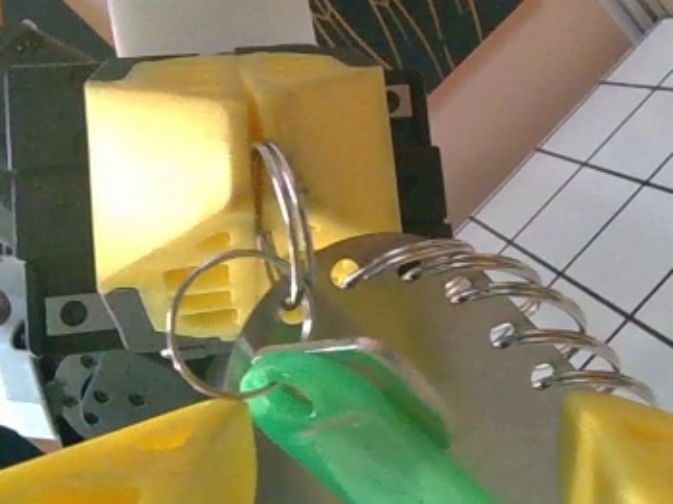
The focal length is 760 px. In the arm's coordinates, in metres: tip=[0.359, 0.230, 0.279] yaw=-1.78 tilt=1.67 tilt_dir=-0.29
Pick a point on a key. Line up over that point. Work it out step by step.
Key: at (394, 470)
Going straight down, the gripper lands at: (405, 434)
Offset right in the image ≈ -0.004 m
Offset up in the image ≈ -0.002 m
Image right, in the arm's axes = (cos(yaw), sin(yaw)) = (cos(-1.78), sin(-1.78)) = (-0.208, -0.978)
Image up, in the arm's axes = (-sin(yaw), cos(yaw)) = (0.978, -0.208)
Move = offset right × image right + offset up × image up = -0.004 × (-0.208, -0.978) + (-0.002) × (0.978, -0.208) = (-0.001, 0.004) m
Target = tip + move = (0.359, 0.230) + (-0.001, 0.004) = (0.358, 0.234) m
Distance to move = √((-0.001)² + 0.004²) = 0.004 m
Lined up before the move (within 0.02 m)? 0.004 < 0.02, so yes
